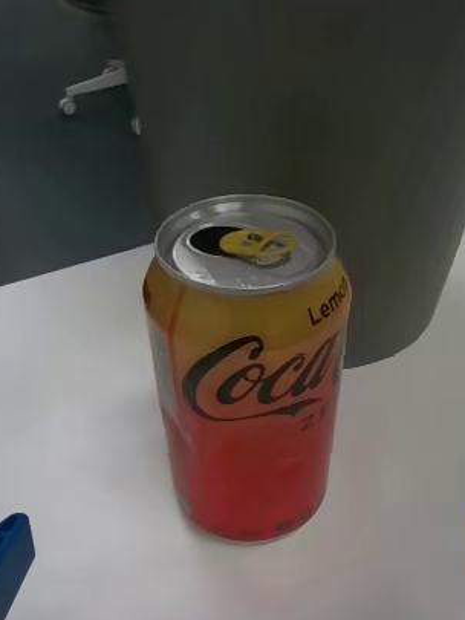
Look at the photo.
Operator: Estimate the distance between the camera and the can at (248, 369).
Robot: Somewhere near 17.1 centimeters.
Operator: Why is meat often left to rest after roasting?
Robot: Resting lets the juices settle back into the meat, so it stays moist when cut.
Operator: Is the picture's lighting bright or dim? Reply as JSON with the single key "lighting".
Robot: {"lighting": "dim"}
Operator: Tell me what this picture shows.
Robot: An opened red and yellow lemon Coca-Cola can stands on a white surface, with a dark grey object behind it and part of a wheeled chair base in the background.
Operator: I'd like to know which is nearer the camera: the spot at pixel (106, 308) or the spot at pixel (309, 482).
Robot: It looks like the spot at pixel (309, 482) is nearer.
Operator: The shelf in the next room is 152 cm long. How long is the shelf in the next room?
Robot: 152 cm
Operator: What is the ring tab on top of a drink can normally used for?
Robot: It is pulled up to open the can.
